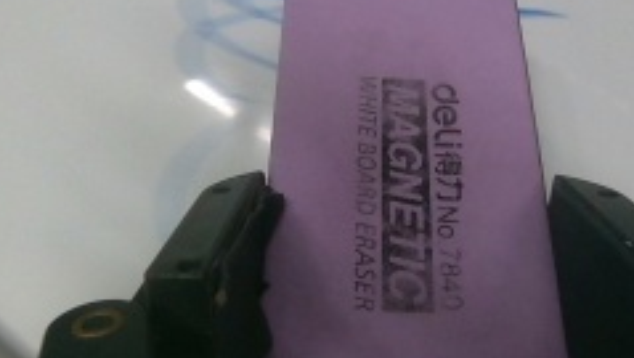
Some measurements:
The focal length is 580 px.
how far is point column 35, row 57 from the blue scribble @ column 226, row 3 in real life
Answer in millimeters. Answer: 52 millimeters
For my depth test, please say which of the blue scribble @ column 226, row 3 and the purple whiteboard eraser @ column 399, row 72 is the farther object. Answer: The blue scribble
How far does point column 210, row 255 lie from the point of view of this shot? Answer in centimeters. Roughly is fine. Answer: 7 centimeters
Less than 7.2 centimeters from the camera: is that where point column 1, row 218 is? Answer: No
